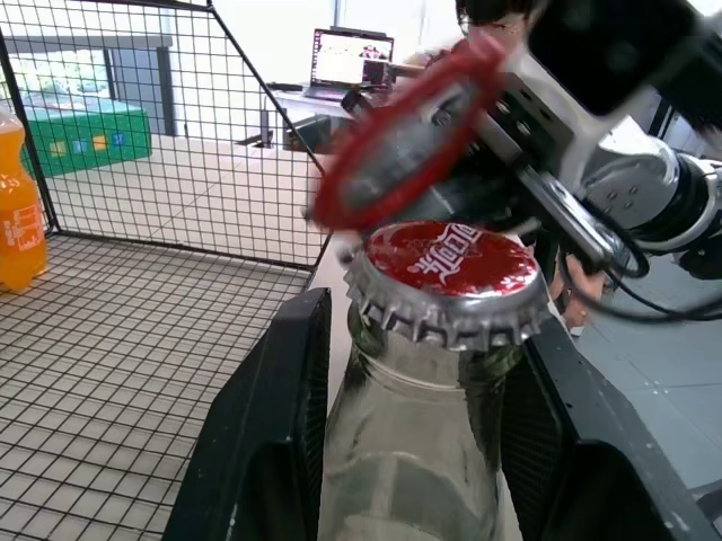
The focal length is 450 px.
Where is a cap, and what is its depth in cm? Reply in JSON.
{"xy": [452, 286], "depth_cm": 6.9}
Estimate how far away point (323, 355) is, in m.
0.084
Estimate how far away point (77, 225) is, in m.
0.433
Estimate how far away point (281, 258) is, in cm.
41.1
